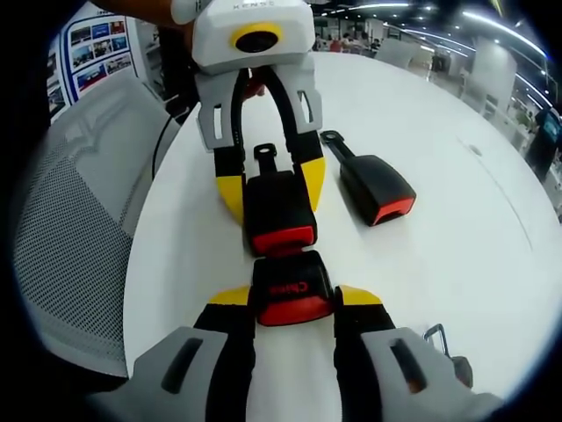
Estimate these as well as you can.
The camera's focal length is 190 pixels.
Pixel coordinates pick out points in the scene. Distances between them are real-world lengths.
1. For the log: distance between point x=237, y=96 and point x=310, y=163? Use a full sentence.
Point x=237, y=96 and point x=310, y=163 are 7.9 cm apart.
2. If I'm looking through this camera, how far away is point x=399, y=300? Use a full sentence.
The photo places point x=399, y=300 at a depth of 10.9 cm.
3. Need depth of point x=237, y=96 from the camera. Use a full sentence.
Along the camera's viewing axis, point x=237, y=96 is 11.7 cm out.
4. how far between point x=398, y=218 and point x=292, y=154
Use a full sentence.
The real-world distance between point x=398, y=218 and point x=292, y=154 is approximately 11.5 cm.
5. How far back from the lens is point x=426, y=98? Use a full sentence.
The distance from the camera to point x=426, y=98 is 40.7 cm.
